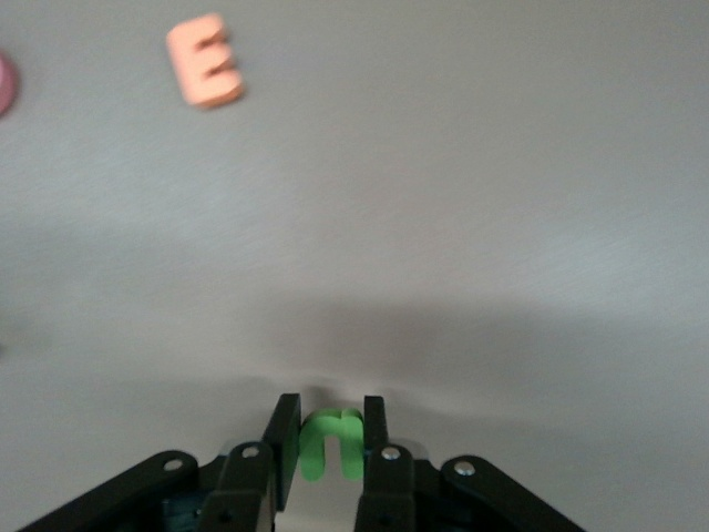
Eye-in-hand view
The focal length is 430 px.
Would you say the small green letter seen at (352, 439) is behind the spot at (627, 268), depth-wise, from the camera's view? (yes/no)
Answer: No.
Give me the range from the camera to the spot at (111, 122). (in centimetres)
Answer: 17.1 cm, roughly.
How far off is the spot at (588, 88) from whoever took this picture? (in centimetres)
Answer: The camera is 17.6 cm from the spot at (588, 88).
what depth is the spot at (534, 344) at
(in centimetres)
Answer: I'd say 17.9 cm.
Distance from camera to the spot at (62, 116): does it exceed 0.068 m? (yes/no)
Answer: Yes.
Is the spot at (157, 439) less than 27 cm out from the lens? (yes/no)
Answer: Yes.
